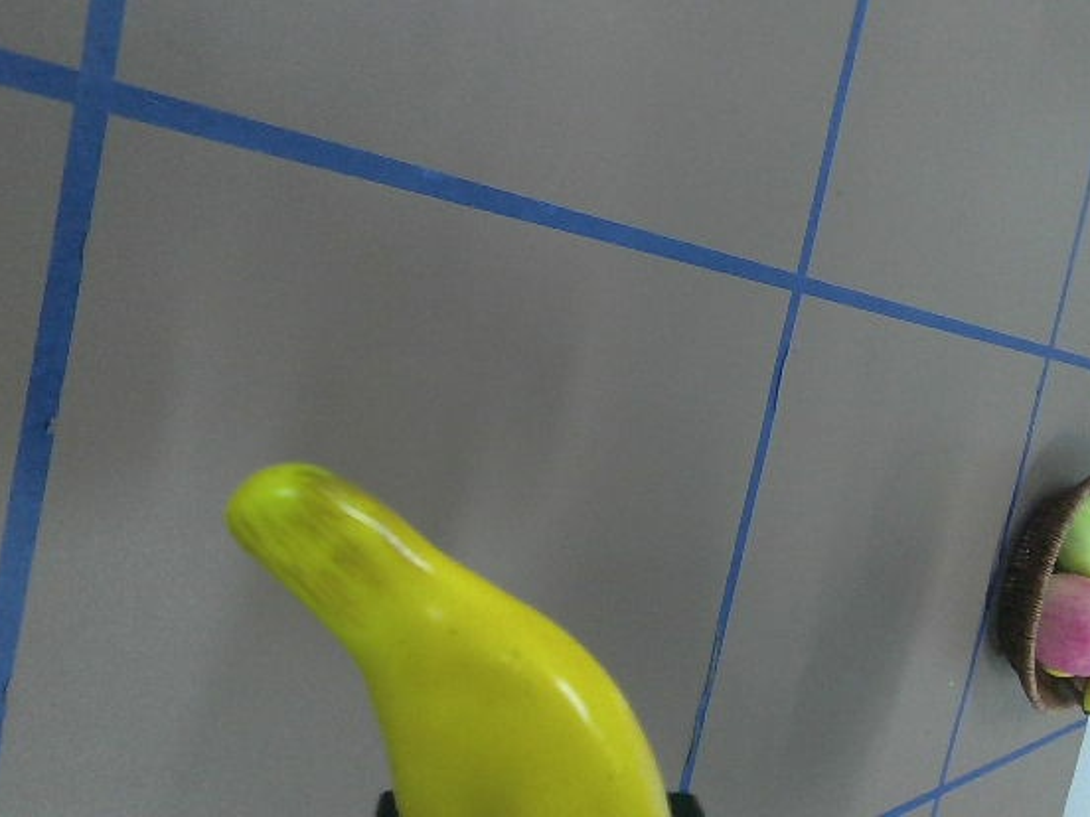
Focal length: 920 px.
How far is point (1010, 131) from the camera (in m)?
0.650
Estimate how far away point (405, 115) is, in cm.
34.2
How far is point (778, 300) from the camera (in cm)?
51.3
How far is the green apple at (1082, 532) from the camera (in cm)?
79.4
